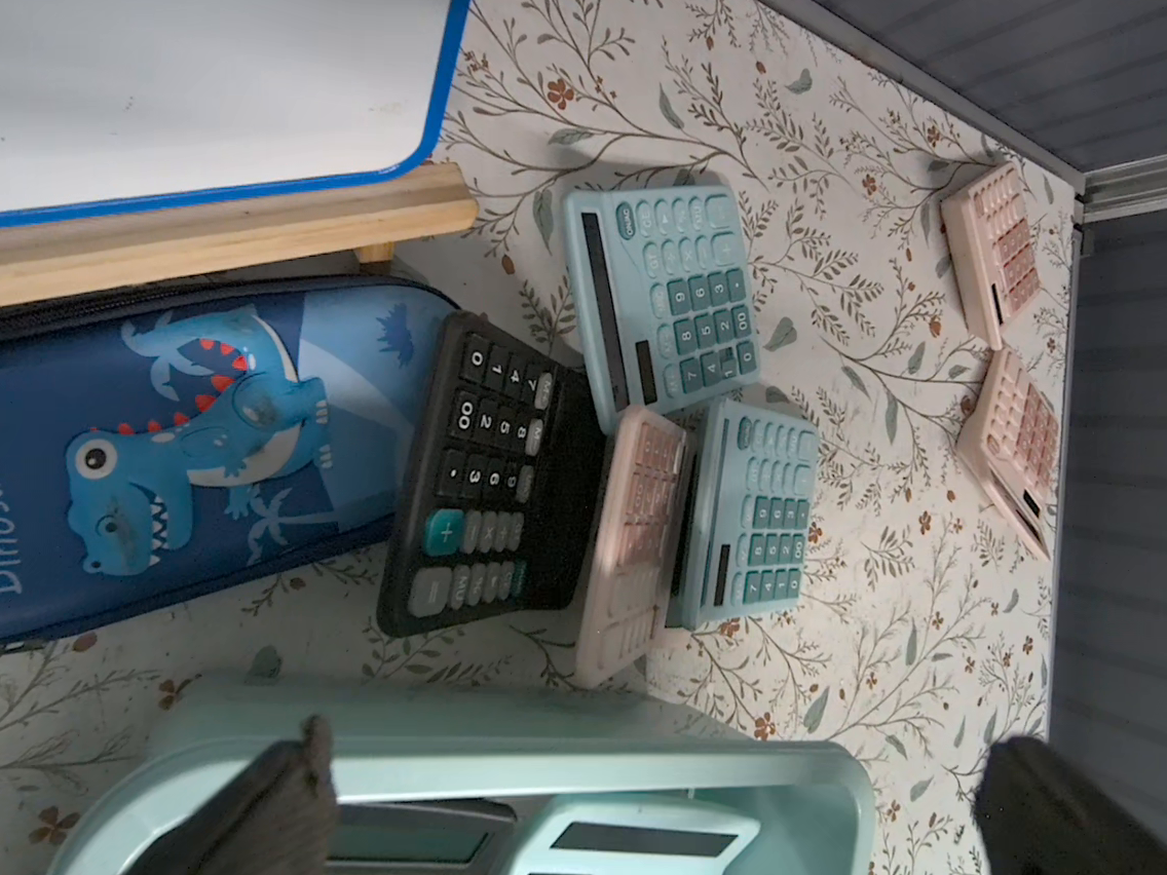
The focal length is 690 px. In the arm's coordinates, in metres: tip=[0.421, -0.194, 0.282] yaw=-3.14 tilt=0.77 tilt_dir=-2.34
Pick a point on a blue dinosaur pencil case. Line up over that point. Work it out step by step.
Blue dinosaur pencil case: at (87, 458)
Spot straight below the gripper: (328, 539)
Gap right in the image ≈ -0.079 m
Gap up in the image ≈ 0.034 m
Image right, in the arm's axes = (cos(yaw), sin(yaw)) = (cos(-3.14), sin(-3.14)) = (-1.000, -0.002)
Image up, in the arm's axes = (-sin(yaw), cos(yaw)) = (0.002, -1.000)
Move = gap right * image right + gap up * image up = -0.079 * (-1.000, -0.002) + 0.034 * (0.002, -1.000) = (0.079, -0.034) m
Goal = tip + move = (0.421, -0.194) + (0.079, -0.034) = (0.500, -0.228) m
Length of the move = sqrt(0.079^2 + (-0.034)^2) = 0.086 m
Already lined up (within 0.02 m)? 0.086 >= 0.02, so no
